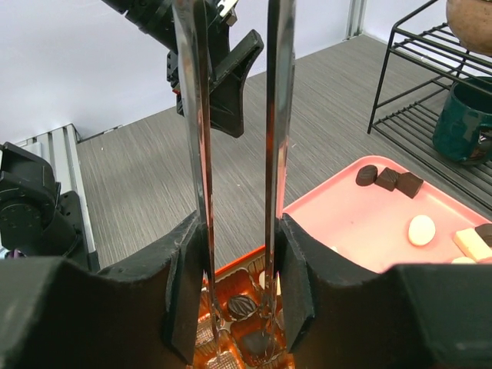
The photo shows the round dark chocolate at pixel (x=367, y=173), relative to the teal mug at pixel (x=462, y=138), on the left.
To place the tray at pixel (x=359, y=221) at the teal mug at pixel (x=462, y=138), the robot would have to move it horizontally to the right in the image.
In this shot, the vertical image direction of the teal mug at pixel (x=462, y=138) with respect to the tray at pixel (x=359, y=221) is up.
